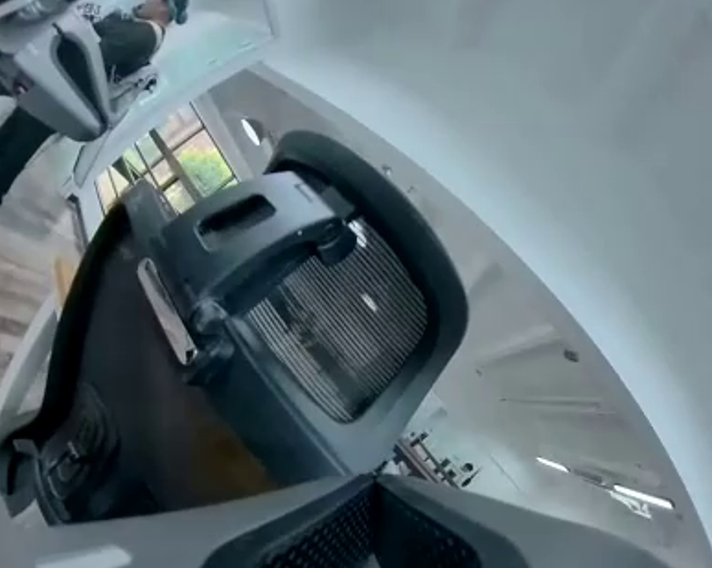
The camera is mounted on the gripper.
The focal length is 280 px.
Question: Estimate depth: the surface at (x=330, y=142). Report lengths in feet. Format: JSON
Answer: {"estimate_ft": 0.8}

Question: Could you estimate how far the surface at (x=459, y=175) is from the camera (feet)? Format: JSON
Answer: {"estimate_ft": 5.4}

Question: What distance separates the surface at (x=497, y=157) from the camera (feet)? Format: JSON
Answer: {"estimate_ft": 5.4}

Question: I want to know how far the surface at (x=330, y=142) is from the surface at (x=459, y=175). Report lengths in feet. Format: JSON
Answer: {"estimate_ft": 5.4}

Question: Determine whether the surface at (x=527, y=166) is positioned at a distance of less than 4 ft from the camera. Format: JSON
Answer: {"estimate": false}

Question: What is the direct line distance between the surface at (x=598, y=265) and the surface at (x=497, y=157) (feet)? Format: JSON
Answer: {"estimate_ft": 3.0}

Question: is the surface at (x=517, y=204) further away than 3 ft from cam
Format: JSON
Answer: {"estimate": true}

